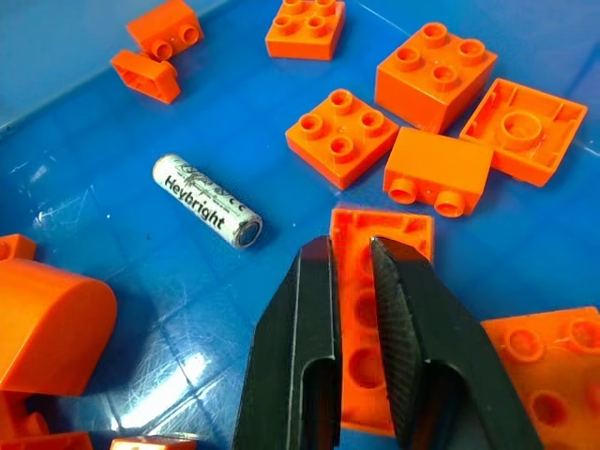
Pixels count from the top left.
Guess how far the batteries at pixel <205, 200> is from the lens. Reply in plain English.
In camera coordinates, the batteries at pixel <205, 200> has a depth of 132 mm.
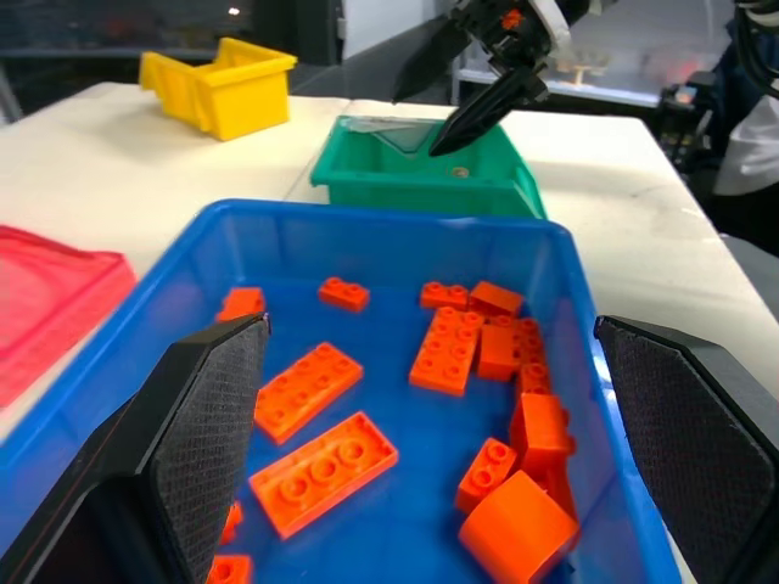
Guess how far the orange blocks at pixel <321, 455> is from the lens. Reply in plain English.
In camera coordinates, the orange blocks at pixel <321, 455> has a depth of 221 mm.
